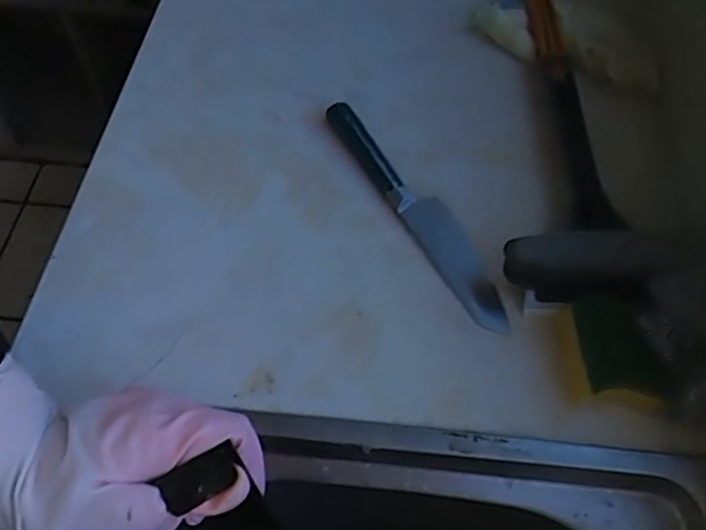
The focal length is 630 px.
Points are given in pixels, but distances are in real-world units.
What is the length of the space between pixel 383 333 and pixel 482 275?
0.093 metres

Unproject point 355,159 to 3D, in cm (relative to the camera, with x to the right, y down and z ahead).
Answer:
(0.2, -8.7, 52.3)

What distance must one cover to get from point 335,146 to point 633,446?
1.044 feet

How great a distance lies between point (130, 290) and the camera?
0.455m

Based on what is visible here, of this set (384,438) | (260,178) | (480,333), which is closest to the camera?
(384,438)

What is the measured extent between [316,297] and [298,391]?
0.076 meters

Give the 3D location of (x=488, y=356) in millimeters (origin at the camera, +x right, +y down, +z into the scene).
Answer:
(94, 63, 435)

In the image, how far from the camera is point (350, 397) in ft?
1.348

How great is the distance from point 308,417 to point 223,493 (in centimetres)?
9.0

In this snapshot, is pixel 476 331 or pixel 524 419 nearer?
pixel 524 419

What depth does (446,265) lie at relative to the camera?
0.480 m

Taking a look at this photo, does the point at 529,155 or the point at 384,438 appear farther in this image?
the point at 529,155

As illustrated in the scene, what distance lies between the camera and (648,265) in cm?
42.7

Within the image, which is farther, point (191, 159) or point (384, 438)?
point (191, 159)

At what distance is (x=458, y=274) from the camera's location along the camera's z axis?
47.7cm

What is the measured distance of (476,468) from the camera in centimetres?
39.5

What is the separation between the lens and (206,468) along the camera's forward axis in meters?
0.326

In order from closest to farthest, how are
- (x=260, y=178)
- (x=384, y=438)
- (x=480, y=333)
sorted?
(x=384, y=438) < (x=480, y=333) < (x=260, y=178)

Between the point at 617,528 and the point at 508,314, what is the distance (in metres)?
0.152

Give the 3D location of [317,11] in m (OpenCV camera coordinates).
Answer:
(-0.060, -0.425, 1.057)

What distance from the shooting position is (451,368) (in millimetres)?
428

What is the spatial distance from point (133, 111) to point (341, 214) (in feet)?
0.702

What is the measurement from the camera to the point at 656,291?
1.389 ft
